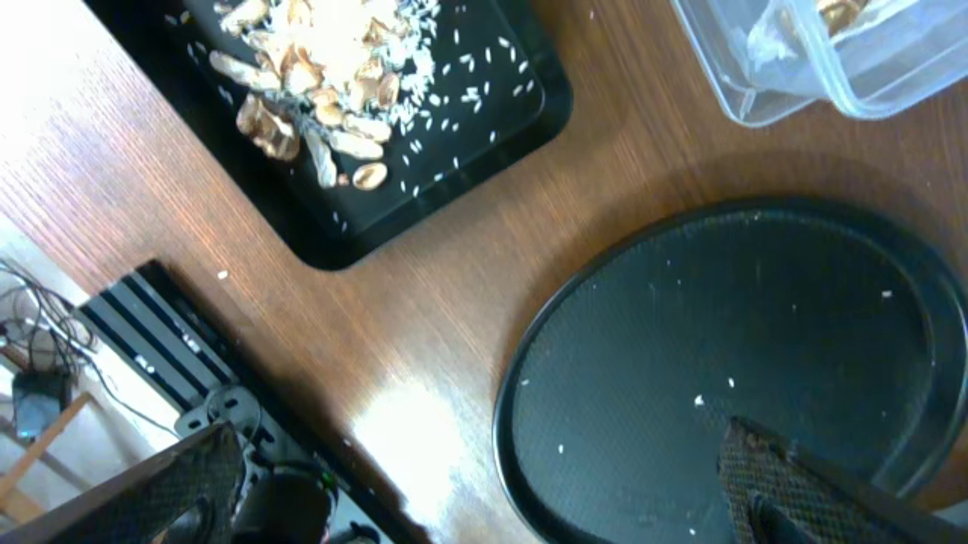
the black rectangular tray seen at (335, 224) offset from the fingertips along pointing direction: 0.238 meters
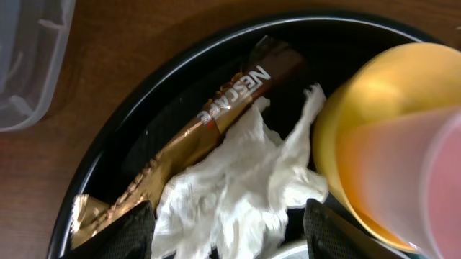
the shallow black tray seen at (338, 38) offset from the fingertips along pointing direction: 0.119 meters
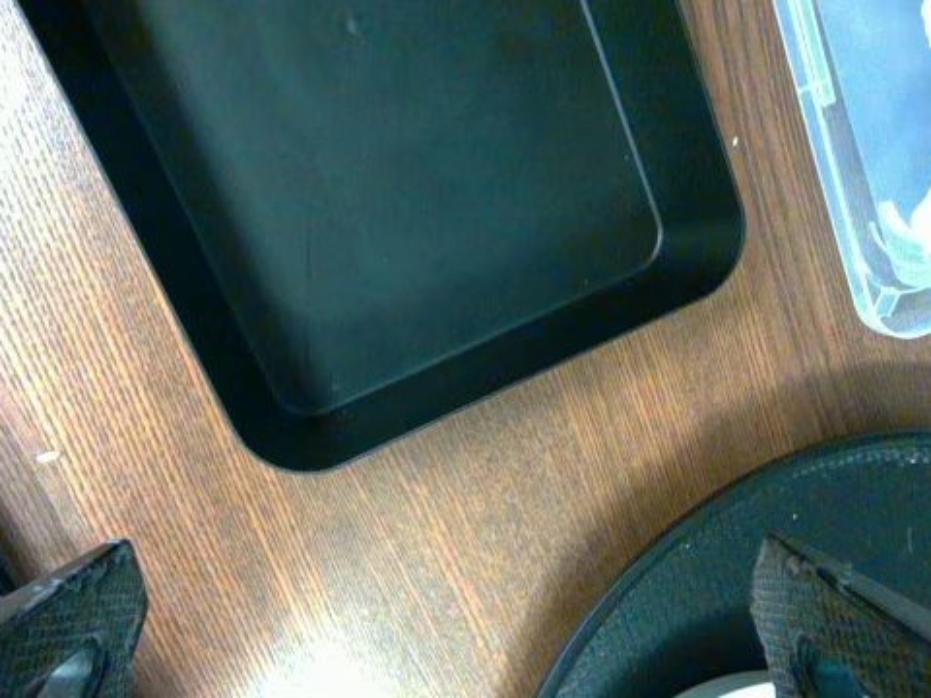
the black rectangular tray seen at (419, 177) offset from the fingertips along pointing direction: 0.171 meters
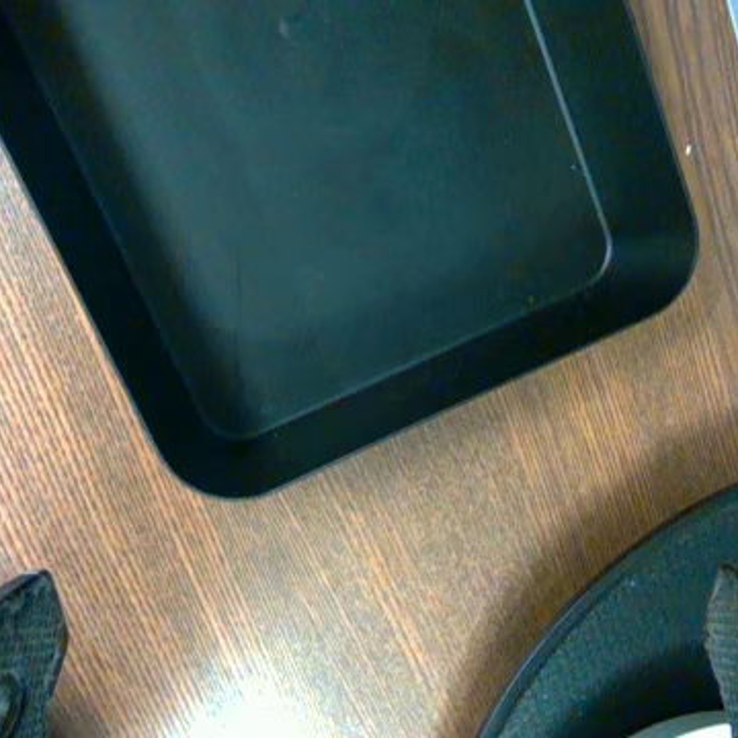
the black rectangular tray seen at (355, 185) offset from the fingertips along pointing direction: 0.172 meters
